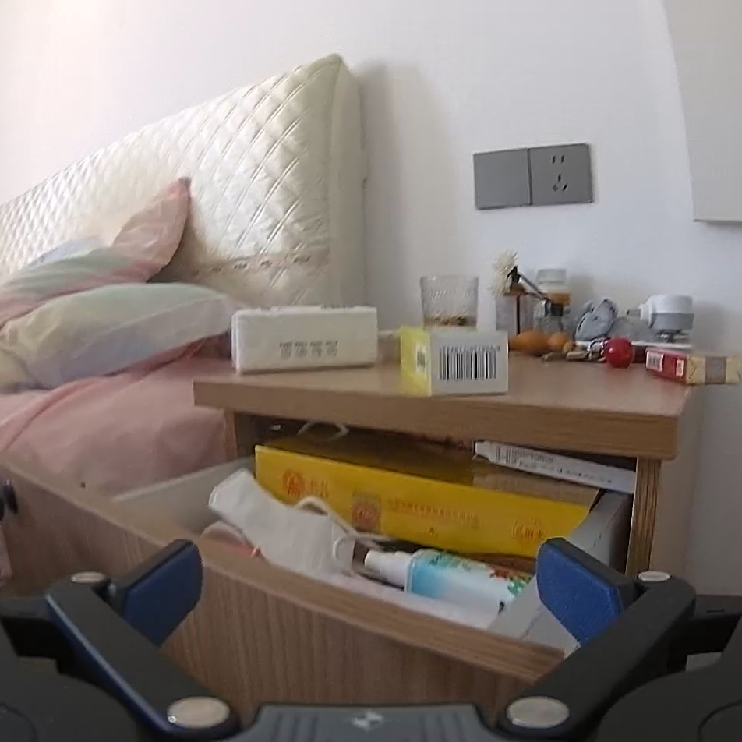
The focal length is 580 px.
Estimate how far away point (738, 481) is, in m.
0.659
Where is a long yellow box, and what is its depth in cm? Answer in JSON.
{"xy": [431, 496], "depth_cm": 40.3}
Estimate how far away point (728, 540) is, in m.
0.675
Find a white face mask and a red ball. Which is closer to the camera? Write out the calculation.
White face mask: pixel (305, 542), depth ≈ 41.5 cm
Red ball: pixel (617, 352), depth ≈ 51.4 cm
Depths: 41.5 < 51.4
Closer: white face mask
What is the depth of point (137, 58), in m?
1.184
